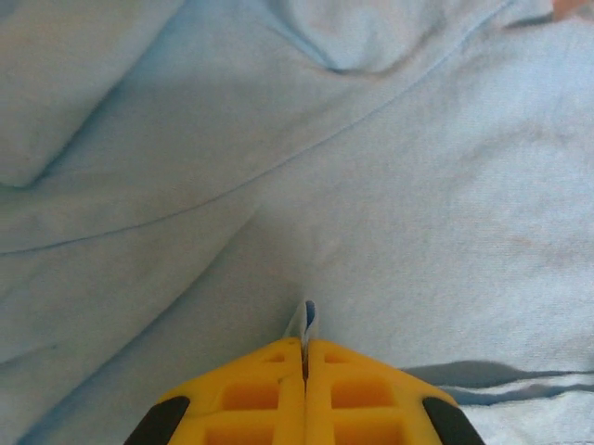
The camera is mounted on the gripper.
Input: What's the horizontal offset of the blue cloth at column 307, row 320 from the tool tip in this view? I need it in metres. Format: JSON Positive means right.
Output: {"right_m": 0.002}
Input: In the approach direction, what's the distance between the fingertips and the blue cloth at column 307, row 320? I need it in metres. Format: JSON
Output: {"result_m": 0.010}
